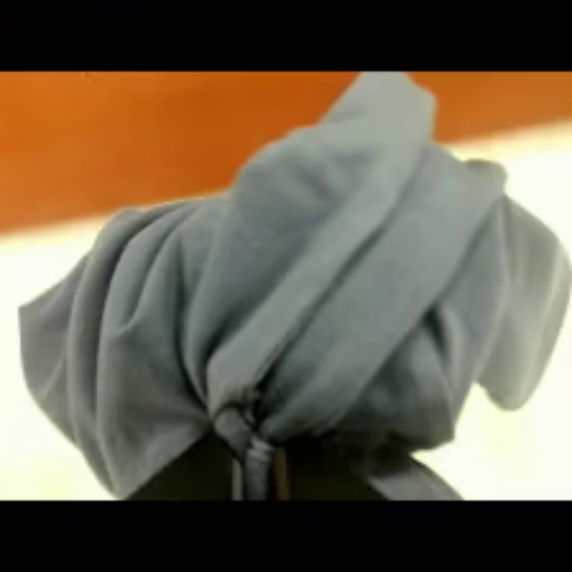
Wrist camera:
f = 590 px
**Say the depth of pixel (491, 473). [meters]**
0.444 m

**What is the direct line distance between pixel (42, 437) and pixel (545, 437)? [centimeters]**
41.5 cm

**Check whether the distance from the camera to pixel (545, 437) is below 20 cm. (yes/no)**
No

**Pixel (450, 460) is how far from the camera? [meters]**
0.452 m

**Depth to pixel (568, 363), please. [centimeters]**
44.9 cm

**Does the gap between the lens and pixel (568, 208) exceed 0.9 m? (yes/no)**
No

